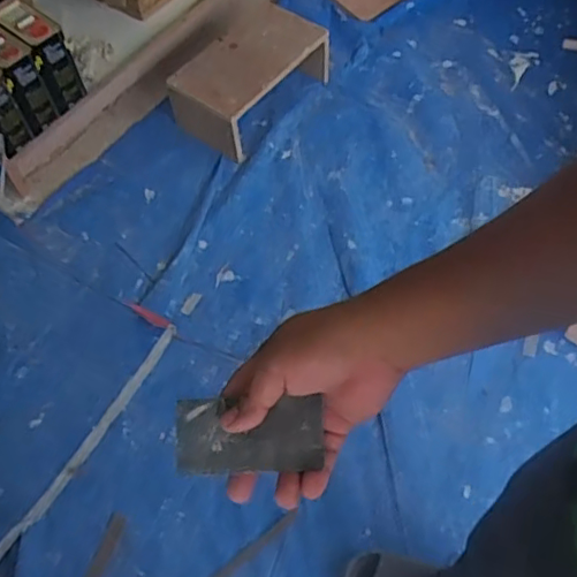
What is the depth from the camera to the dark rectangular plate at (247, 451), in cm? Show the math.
Edges: (176, 437), (323, 433)
Physical size across the view ≈ 10.1 cm
Size in pixels = sqrt((323 - 176)^2 + (437 - 433)^2) = 147 px
Focal length ≈ 660 px
Distance = focal length * physical size / size in pixels = 660 * 10.1 / 147 = 45.3 cm
